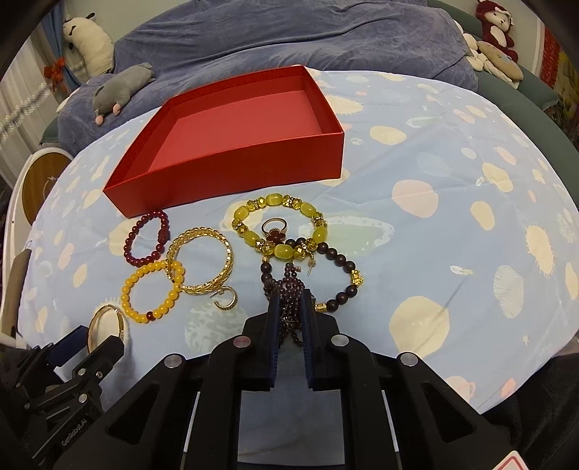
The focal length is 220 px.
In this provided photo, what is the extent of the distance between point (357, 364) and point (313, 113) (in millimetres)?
295

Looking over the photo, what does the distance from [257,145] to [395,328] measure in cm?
16.2

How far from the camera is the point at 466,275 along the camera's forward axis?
13.4 centimetres

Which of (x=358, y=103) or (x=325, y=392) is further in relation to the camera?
(x=358, y=103)

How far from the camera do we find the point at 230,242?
176 mm

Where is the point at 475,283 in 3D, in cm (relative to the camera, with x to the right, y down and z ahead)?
(14.5, 3.1, 13.0)

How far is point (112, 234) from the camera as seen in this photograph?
0.204m

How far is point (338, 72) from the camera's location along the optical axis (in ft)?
1.219

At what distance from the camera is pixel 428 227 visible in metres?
0.161

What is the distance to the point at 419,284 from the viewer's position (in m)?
0.139

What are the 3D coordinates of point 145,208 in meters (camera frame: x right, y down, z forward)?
(-0.155, -0.037, 0.202)

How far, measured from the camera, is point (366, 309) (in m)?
0.136

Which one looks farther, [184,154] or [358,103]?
[358,103]

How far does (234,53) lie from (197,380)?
1.241 m

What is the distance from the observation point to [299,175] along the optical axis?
0.617 feet

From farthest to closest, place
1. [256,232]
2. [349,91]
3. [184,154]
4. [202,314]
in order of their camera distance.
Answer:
[349,91], [184,154], [256,232], [202,314]

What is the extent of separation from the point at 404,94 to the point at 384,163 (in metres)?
0.232

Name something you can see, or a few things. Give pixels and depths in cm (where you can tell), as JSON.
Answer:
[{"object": "red bracelet", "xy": [146, 238]}, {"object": "green bracelet", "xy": [280, 225]}, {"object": "gold chain bangle", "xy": [201, 260]}, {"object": "small hoop", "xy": [226, 300]}, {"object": "dark bead bracelet", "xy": [344, 285]}, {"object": "red box", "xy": [231, 169], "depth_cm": 17.6}]
